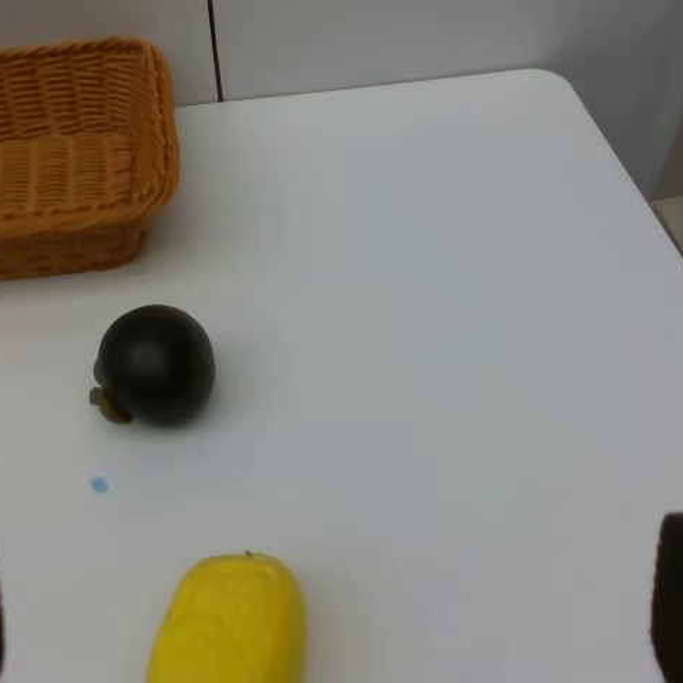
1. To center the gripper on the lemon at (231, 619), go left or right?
Left for the lemon at (231, 619).
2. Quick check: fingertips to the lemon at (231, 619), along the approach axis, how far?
16.8 cm along the approach axis.
